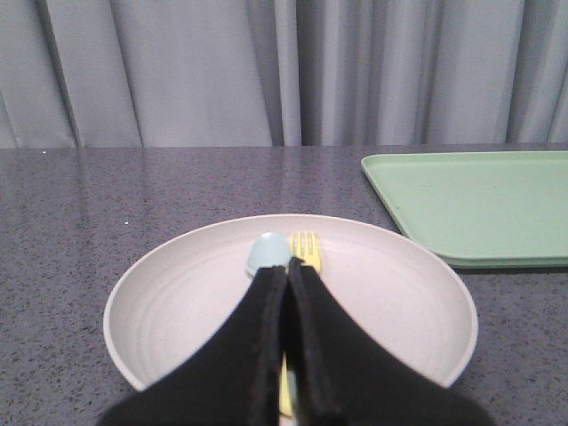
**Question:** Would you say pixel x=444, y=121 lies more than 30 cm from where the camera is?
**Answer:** Yes

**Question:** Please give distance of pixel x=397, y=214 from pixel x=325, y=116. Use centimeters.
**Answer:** The distance is about 31.3 cm.

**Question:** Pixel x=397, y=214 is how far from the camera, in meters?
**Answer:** Somewhere near 0.383 m.

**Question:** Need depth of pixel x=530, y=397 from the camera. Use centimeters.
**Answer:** The depth is 21.3 cm.

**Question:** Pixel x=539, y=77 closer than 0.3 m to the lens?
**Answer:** No

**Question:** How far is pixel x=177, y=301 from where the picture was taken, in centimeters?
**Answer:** Roughly 27.8 cm.

